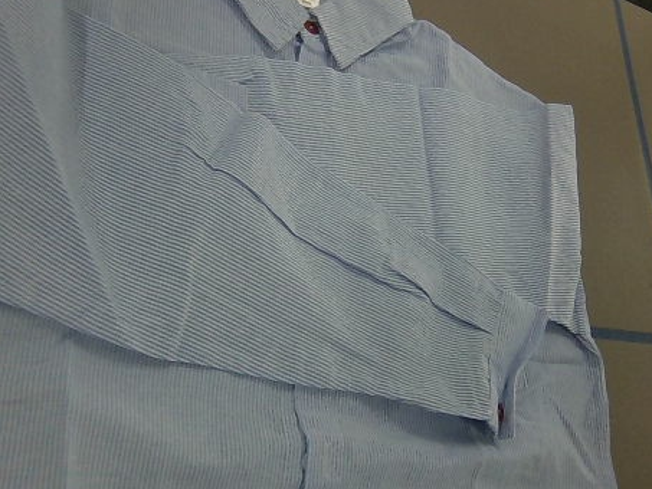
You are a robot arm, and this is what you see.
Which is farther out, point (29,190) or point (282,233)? Point (282,233).
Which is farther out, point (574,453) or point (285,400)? Point (574,453).
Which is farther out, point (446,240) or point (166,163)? Point (446,240).
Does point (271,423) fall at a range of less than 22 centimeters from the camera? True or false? False.
